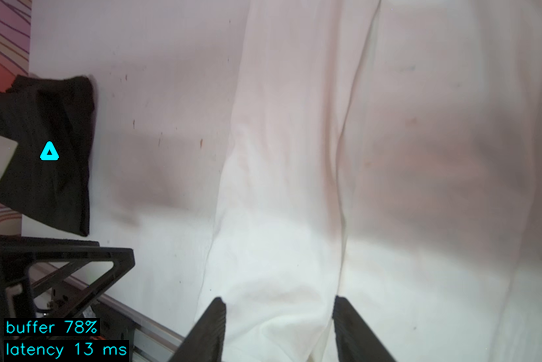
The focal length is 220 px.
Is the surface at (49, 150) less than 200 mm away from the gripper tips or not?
no

